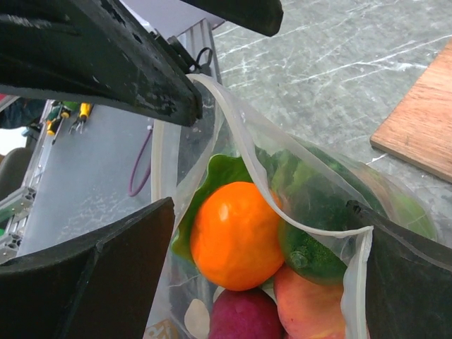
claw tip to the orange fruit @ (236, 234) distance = 0.05 m
